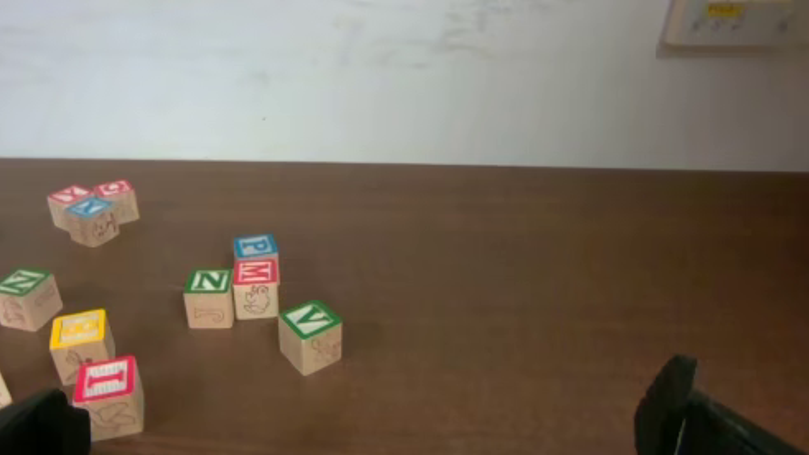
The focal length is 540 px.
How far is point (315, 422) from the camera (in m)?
0.302
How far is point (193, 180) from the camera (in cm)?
58.3
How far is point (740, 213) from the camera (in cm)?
52.9
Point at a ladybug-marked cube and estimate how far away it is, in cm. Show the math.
Pixel: (308, 325)
Edge pixels: (300, 307), (324, 367)
Span in pixels = √((324 - 300)² + (367 - 307)²) = 65 px
Actual span ≈ 4.0 cm
Depth = focal length · actual span / span in pixels = 540 · 4.0 / 65 = 33.2 cm
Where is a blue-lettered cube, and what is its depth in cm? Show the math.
Pixel: (88, 216)
Edge pixels: (85, 199), (98, 245)
Span in pixels = √((98 - 85)² + (245 - 199)²) = 48 px
Actual span ≈ 4.2 cm
Depth = focal length · actual span / span in pixels = 540 · 4.2 / 48 = 47.2 cm
